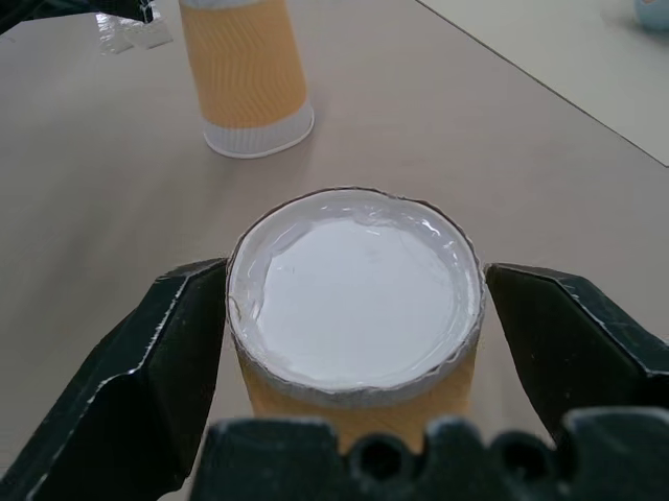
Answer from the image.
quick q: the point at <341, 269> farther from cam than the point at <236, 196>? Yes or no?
no

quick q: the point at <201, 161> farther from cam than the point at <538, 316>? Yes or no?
yes

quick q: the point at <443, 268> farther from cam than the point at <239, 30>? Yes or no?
no

